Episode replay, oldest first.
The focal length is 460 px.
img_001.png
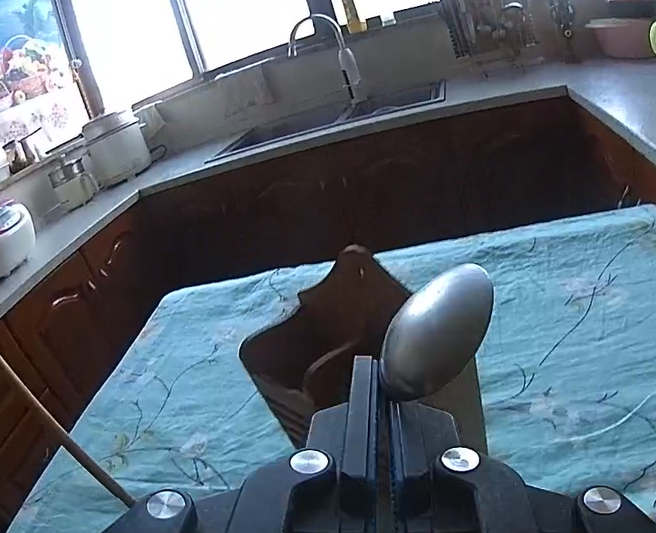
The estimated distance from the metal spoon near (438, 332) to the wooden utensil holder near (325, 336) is 0.235 m.
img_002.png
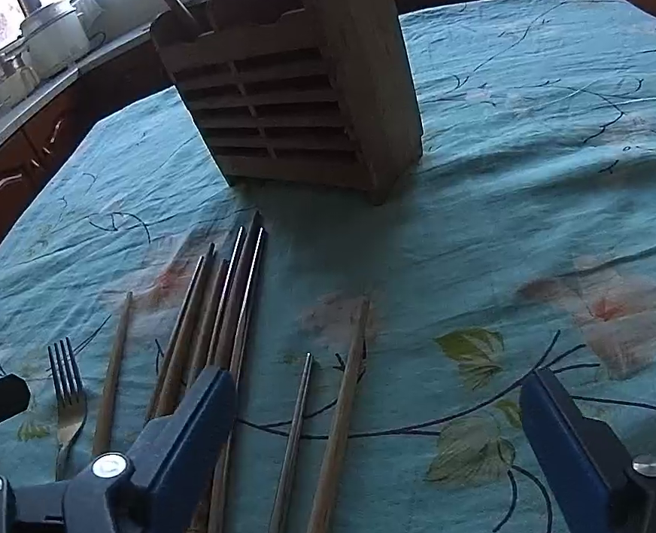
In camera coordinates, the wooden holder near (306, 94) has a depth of 0.232 m.
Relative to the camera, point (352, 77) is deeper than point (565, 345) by 0.063 m.
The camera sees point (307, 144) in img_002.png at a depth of 0.262 m.
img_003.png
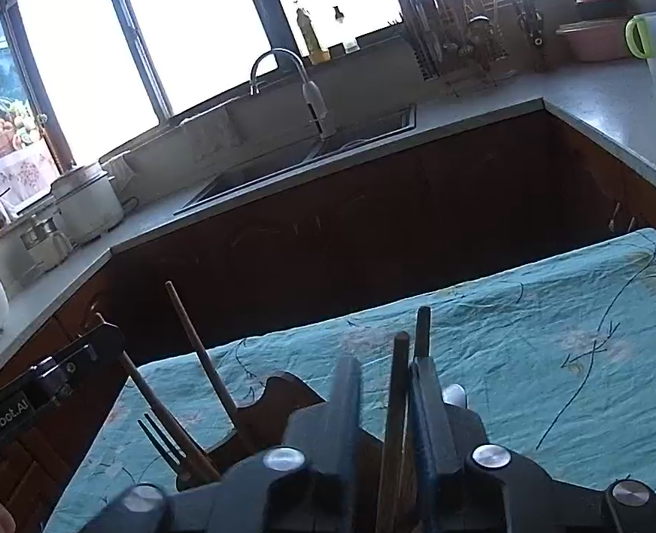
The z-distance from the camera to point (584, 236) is 0.994 m.
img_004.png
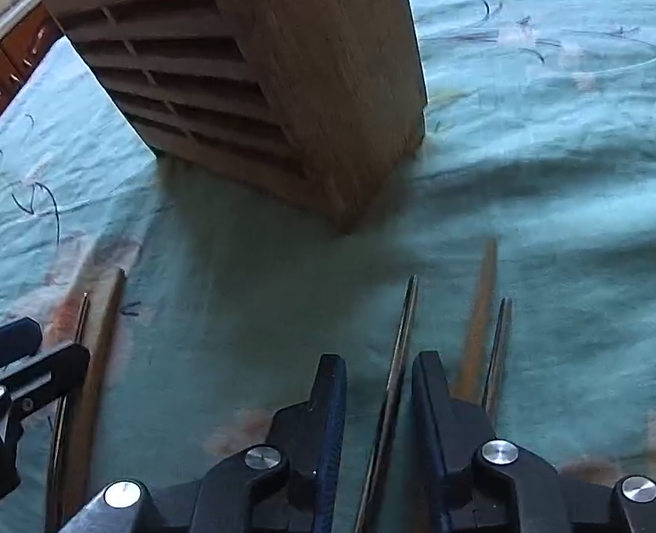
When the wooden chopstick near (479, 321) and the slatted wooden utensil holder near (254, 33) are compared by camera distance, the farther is the wooden chopstick.
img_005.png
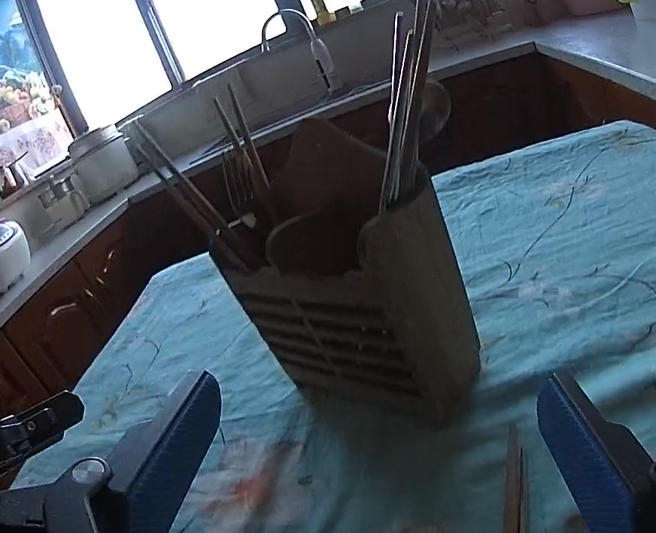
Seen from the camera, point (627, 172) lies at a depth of 0.412 m.
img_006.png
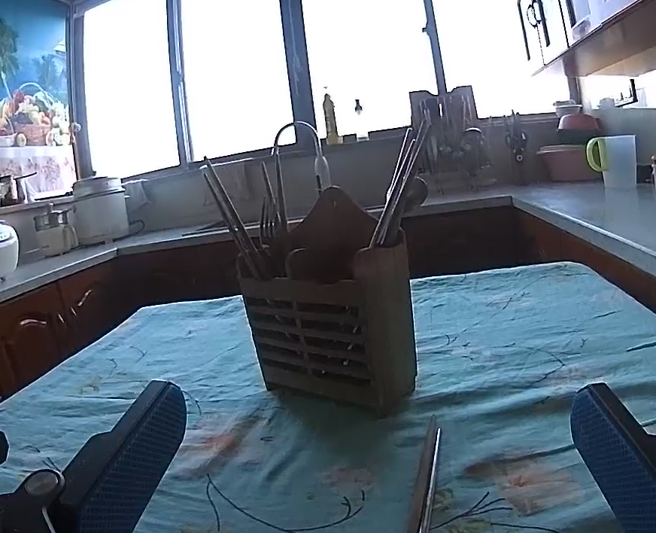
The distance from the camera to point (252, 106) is 2.204 m.
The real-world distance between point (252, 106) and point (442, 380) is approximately 2.069 m.
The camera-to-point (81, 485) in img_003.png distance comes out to 0.484 m.
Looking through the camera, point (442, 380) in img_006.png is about 0.408 m away.
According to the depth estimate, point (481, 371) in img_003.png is 0.414 m from the camera.
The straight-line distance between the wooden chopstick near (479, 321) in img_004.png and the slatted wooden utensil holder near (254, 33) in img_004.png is 0.100 m.
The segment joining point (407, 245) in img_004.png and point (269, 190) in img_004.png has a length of 0.062 m.
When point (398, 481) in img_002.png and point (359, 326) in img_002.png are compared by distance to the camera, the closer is point (398, 481) in img_002.png.
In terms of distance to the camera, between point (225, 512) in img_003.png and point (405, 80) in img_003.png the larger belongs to point (405, 80) in img_003.png.
